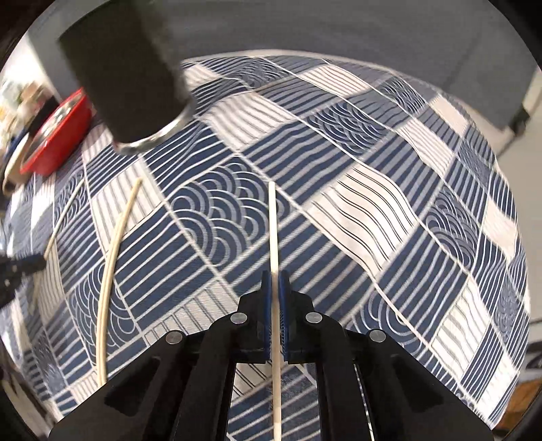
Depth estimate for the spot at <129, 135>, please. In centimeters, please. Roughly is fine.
16 centimeters
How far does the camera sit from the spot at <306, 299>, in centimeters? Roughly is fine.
9 centimeters
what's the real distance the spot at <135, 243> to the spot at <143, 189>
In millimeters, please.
50 millimeters
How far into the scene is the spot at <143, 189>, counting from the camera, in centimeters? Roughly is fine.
16 centimeters
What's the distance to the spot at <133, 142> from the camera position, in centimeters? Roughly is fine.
17 centimeters
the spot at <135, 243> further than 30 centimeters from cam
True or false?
false
